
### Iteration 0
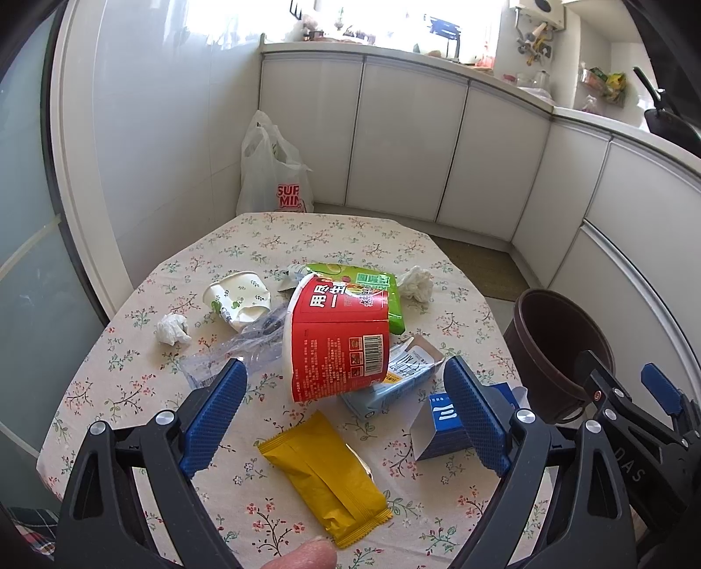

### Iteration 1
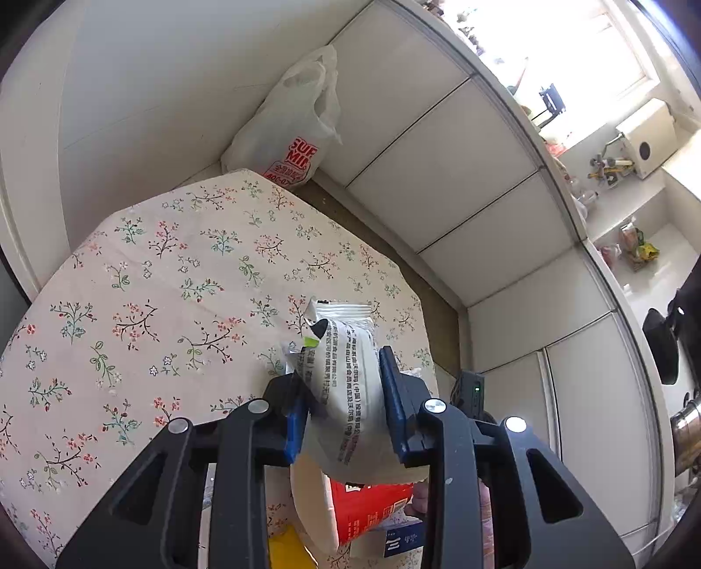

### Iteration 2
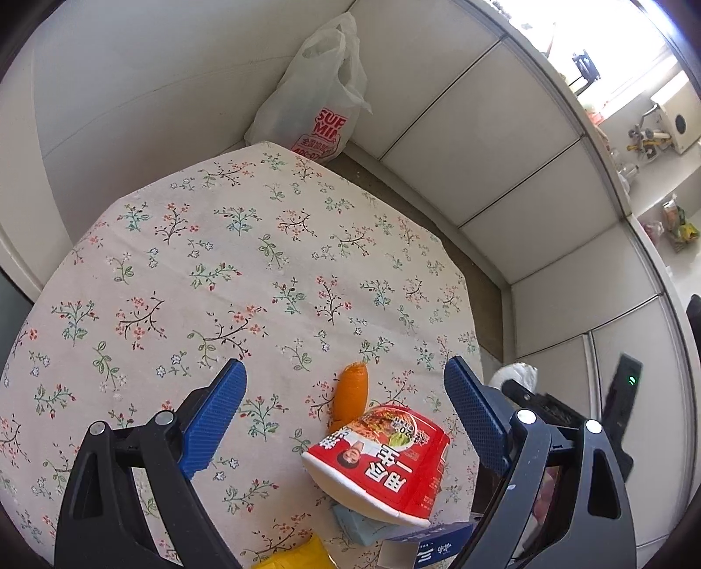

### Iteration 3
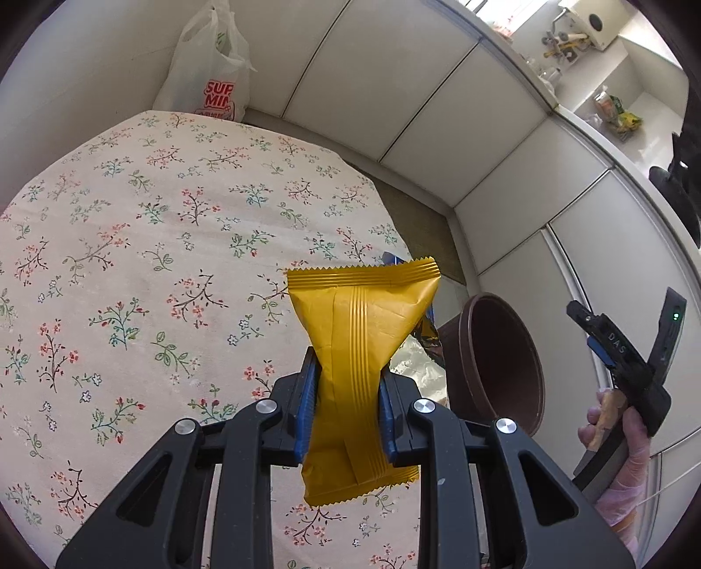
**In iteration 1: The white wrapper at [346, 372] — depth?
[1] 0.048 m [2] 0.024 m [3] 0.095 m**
[3]


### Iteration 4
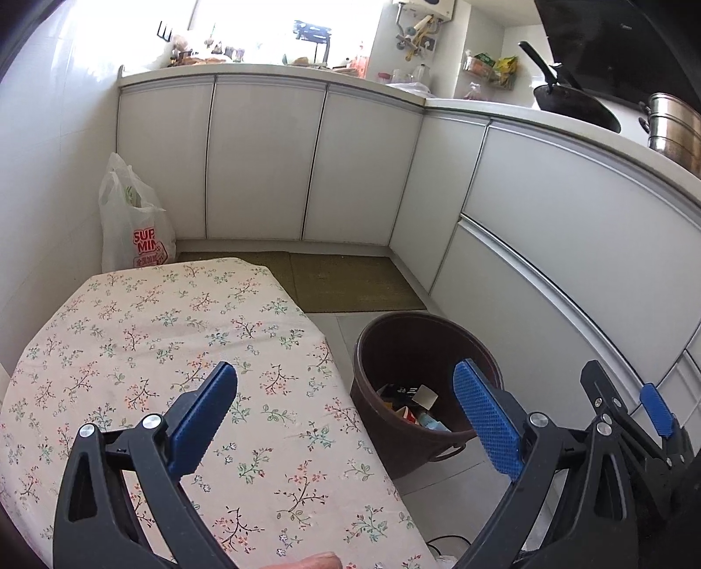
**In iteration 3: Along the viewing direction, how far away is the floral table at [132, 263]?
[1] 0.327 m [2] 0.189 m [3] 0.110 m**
[2]

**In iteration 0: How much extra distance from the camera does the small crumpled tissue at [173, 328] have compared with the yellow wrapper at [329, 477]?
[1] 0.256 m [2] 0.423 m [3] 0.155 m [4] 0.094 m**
[4]

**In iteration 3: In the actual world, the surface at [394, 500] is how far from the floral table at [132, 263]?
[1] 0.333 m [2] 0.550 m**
[1]

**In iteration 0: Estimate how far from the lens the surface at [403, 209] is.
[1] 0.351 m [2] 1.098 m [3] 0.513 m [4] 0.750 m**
[2]

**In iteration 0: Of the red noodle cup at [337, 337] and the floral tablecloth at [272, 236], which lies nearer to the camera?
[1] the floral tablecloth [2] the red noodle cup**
[2]

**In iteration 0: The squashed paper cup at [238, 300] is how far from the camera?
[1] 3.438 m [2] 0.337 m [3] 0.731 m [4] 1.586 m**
[2]

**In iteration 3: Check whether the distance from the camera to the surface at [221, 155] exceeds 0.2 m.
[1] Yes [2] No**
[1]

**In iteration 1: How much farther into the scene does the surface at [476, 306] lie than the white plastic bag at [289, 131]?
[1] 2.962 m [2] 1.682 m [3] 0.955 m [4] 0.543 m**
[4]

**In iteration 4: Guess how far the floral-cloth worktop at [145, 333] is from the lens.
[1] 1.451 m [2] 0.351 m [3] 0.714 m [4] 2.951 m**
[2]

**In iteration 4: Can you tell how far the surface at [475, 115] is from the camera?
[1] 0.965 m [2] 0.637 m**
[2]

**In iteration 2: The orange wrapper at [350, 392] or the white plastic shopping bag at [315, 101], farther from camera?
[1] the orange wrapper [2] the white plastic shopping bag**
[2]

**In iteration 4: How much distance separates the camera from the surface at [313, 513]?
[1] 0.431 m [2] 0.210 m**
[2]

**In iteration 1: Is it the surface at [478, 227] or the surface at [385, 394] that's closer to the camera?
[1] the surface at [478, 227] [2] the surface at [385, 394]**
[2]

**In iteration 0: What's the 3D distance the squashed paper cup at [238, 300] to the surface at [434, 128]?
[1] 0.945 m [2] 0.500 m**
[1]

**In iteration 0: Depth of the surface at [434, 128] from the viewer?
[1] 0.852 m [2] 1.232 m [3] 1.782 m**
[1]

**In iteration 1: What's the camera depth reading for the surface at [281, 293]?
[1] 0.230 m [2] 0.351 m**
[2]

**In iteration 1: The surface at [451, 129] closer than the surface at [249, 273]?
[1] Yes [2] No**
[2]

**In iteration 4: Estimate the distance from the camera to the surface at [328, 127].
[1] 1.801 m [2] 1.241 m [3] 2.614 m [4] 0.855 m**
[4]

